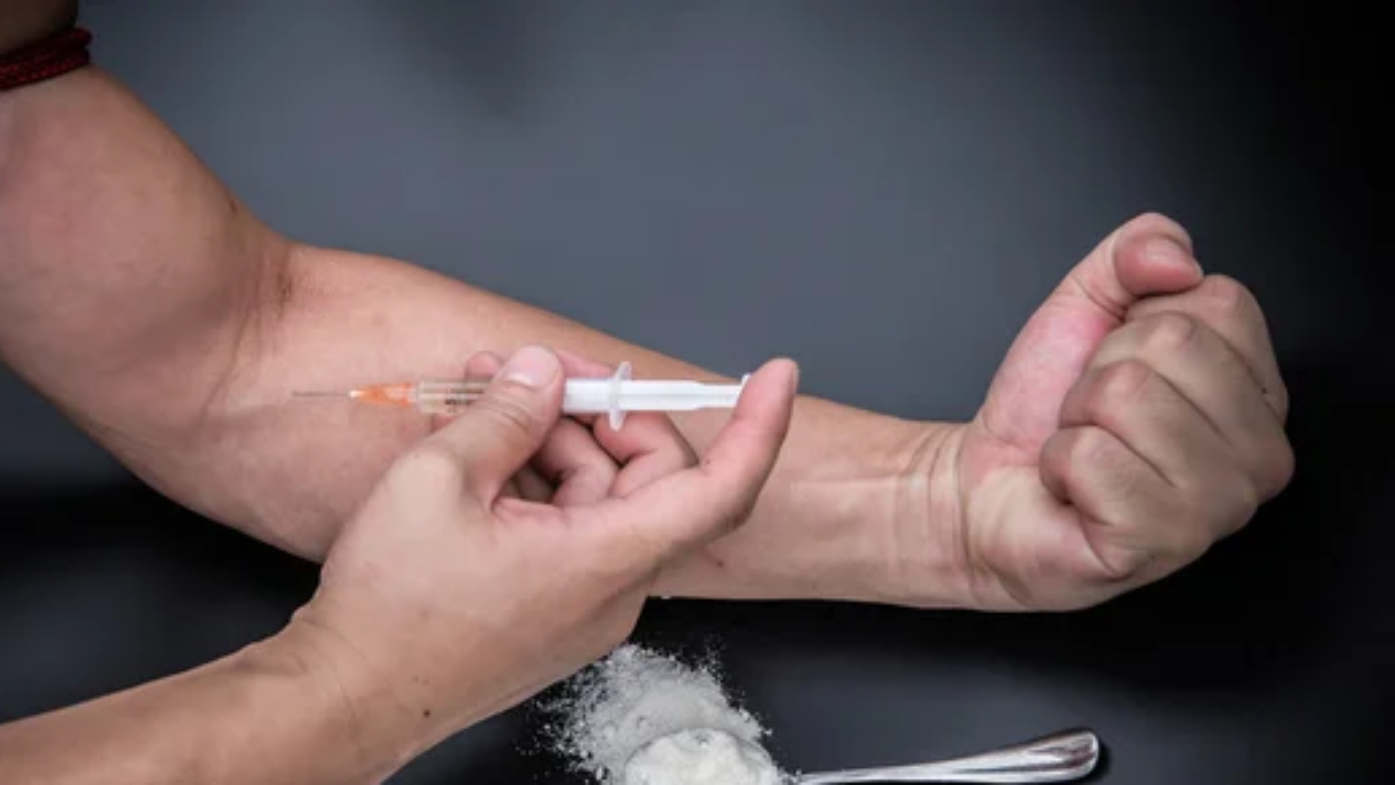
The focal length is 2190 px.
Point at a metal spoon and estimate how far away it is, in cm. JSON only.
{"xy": [921, 772], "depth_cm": 71.1}
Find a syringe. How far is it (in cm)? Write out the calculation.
Location: (576, 397)
Endpoints: (295, 392), (737, 392)
Size in pixels = 737 - 295 = 442 px
Physical size ≈ 13.6 cm
Distance from the camera = focal length × physical size / size in pixels = 2190 × 13.6 / 442 = 67.4 cm
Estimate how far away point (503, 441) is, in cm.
64.9
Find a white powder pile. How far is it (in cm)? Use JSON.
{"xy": [638, 721], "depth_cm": 73.0}
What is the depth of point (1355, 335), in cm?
80.1
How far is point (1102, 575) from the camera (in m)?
0.717
